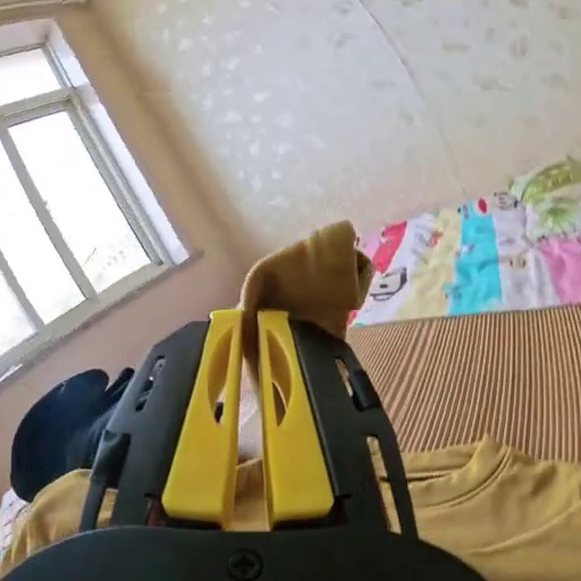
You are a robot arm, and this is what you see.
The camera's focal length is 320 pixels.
Question: Determine whether point [219, 58] is located at a distance greater than 81 centimetres from the camera. Return JSON.
Answer: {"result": true}

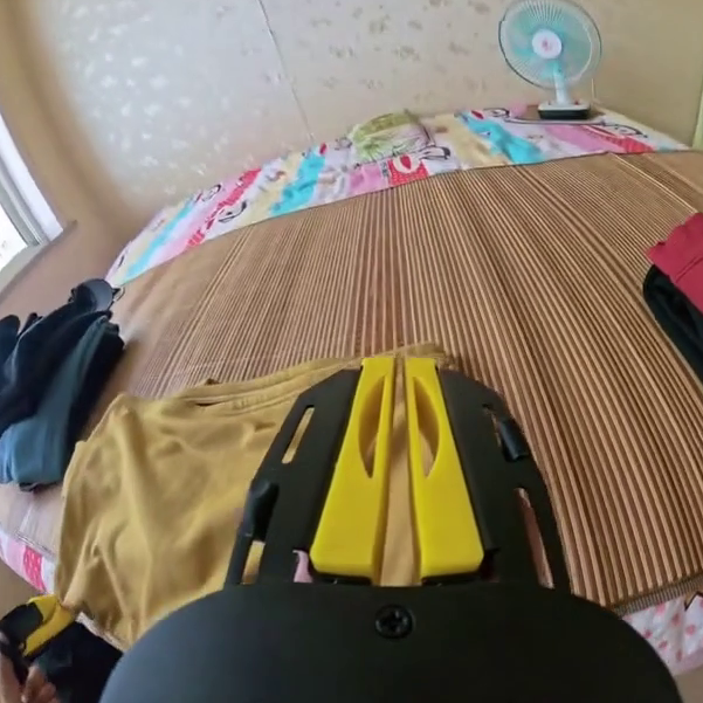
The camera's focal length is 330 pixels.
Question: Determine whether point [530, 115] is located at a distance greater than 290 centimetres from the camera. Return JSON.
Answer: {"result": false}

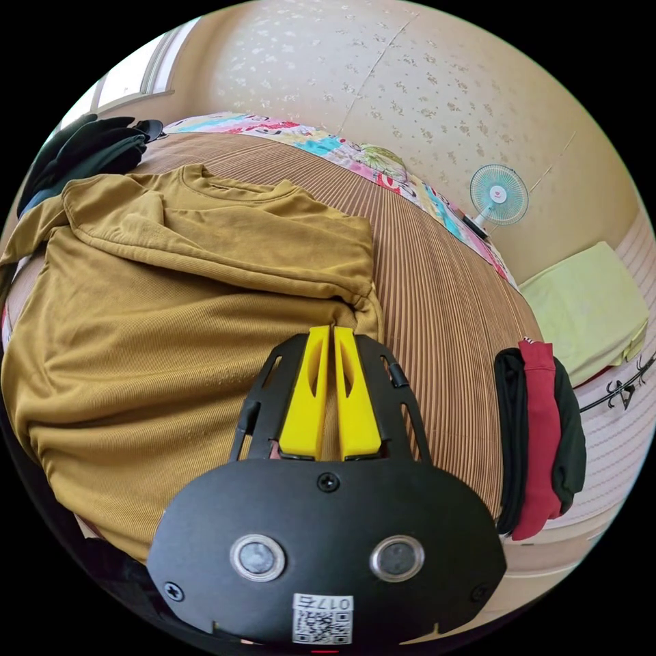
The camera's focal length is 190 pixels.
Question: Determine whether point [335, 290] is located at a distance greater than 10 centimetres from the camera. Return JSON.
Answer: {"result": true}

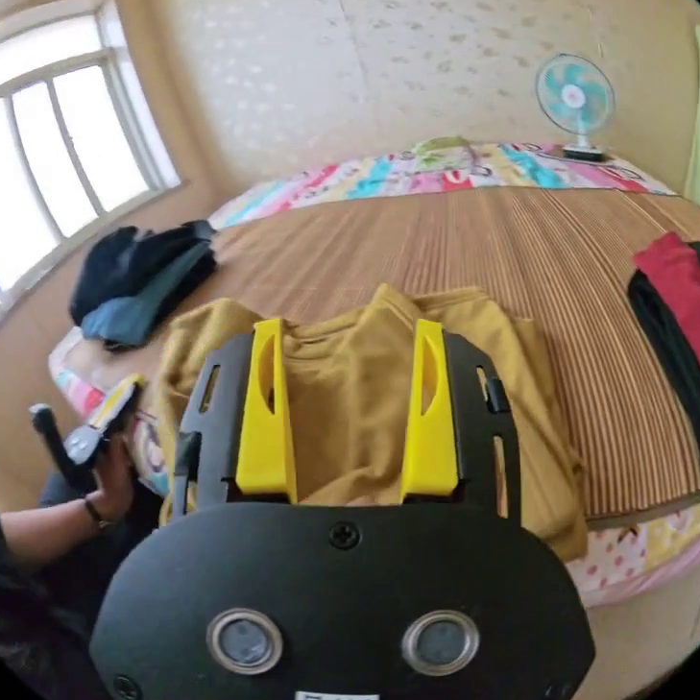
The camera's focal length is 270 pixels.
Question: Determine whether point [307, 239] is located at a distance greater than 100 centimetres from the camera. Return JSON.
Answer: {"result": false}

